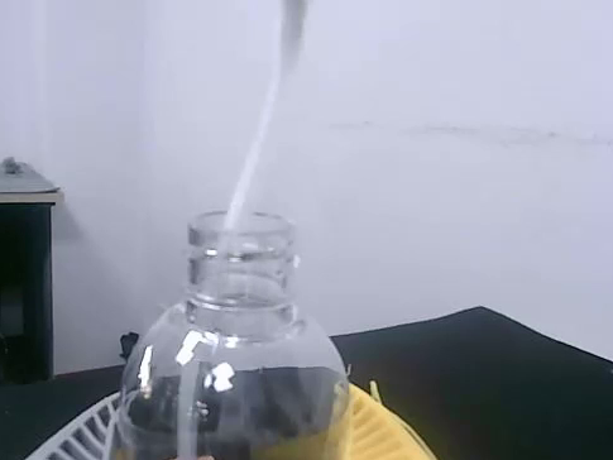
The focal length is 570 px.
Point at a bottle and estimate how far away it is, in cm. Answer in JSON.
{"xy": [233, 420], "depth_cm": 9.7}
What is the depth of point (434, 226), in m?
0.818
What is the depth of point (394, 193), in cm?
87.5
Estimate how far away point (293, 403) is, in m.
0.099
